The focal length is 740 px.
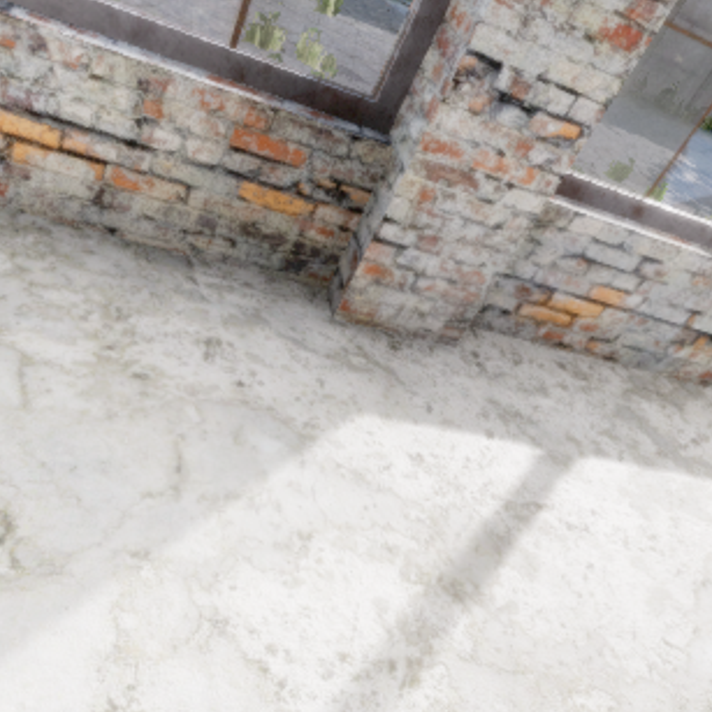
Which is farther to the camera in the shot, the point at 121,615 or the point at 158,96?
the point at 158,96

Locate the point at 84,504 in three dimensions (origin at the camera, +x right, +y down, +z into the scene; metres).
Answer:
(-0.72, 0.39, 1.94)

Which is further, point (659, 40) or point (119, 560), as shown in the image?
point (659, 40)

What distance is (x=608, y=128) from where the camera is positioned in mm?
14434

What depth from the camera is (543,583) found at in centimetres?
243

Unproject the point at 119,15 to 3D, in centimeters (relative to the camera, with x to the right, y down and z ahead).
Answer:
(-80, -115, 250)

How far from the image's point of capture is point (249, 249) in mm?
3056

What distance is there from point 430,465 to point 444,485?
3.7 inches

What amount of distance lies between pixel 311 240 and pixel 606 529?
5.31 ft

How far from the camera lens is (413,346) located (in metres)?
3.21

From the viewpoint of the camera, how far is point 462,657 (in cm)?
207

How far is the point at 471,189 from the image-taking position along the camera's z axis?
282 centimetres

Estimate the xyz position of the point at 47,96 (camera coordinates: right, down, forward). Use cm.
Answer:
(-105, -88, 252)

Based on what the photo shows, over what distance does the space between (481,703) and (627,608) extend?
783 millimetres

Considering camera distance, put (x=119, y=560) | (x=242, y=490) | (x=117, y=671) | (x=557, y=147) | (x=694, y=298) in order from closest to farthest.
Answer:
(x=117, y=671), (x=119, y=560), (x=242, y=490), (x=557, y=147), (x=694, y=298)

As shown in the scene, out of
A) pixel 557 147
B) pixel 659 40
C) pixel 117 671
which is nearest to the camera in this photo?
pixel 117 671

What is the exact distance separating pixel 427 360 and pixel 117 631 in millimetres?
1799

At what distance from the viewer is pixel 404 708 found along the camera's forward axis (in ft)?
6.16

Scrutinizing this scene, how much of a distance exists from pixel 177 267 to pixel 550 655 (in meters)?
1.92

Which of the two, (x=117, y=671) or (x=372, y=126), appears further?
(x=372, y=126)

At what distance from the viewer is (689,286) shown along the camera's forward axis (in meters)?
3.63

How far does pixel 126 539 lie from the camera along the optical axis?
1912 mm

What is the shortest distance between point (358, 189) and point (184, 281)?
0.78m
